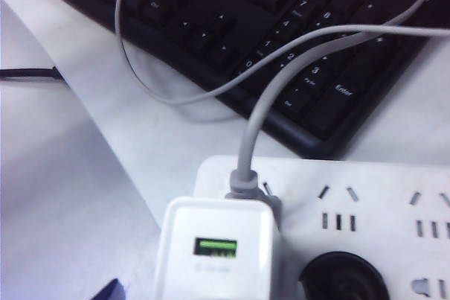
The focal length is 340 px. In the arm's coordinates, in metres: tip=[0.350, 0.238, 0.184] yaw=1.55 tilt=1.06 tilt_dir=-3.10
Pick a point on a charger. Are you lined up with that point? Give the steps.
Charger: pixel (217, 266)
Going straight down, the gripper lands at: (215, 288)
Error right in the picture ≈ 0.001 m
Error up in the picture ≈ 0.007 m
Picture right, in the arm's axes = (cos(yaw), sin(yaw)) = (cos(1.55), sin(1.55)) = (0.021, 1.000)
Picture up, in the arm's axes = (-sin(yaw), cos(yaw)) = (-1.000, 0.021)
Move = error right × picture right + error up × picture up = 0.001 × (0.021, 1.000) + 0.007 × (-1.000, 0.021) = (-0.007, 0.001) m
Target = tip + move = (0.350, 0.238) + (-0.007, 0.001) = (0.343, 0.239) m
Length of the move = √((-0.007)² + 0.001²) = 0.007 m
Lined up (within 0.02 m)? 0.007 < 0.02, so yes
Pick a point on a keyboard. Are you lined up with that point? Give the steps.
Keyboard: pixel (210, 25)
Going straight down, the gripper lands at: (215, 288)
Error right in the picture ≈ -0.025 m
Error up in the picture ≈ 0.186 m
Picture right, in the arm's axes = (cos(yaw), sin(yaw)) = (cos(1.55), sin(1.55)) = (0.021, 1.000)
Picture up, in the arm's axes = (-sin(yaw), cos(yaw)) = (-1.000, 0.021)
Move = error right × picture right + error up × picture up = -0.025 × (0.021, 1.000) + 0.186 × (-1.000, 0.021) = (-0.187, -0.021) m
Target = tip + move = (0.350, 0.238) + (-0.187, -0.021) = (0.163, 0.217) m
Length of the move = √((-0.187)² + (-0.021)²) = 0.188 m
Lined up (within 0.02 m)? 0.188 ≥ 0.02, so no
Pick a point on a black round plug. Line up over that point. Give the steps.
Black round plug: pixel (347, 298)
Going straight down, the gripper lands at: (215, 288)
Error right in the picture ≈ 0.047 m
Error up in the picture ≈ 0.004 m
Picture right, in the arm's axes = (cos(yaw), sin(yaw)) = (cos(1.55), sin(1.55)) = (0.021, 1.000)
Picture up, in the arm's axes = (-sin(yaw), cos(yaw)) = (-1.000, 0.021)
Move = error right × picture right + error up × picture up = 0.047 × (0.021, 1.000) + 0.004 × (-1.000, 0.021) = (-0.003, 0.047) m
Target = tip + move = (0.350, 0.238) + (-0.003, 0.047) = (0.347, 0.285) m
Length of the move = √((-0.003)² + 0.047²) = 0.047 m
Lined up before the move (within 0.02 m)? 0.047 ≥ 0.02, so no
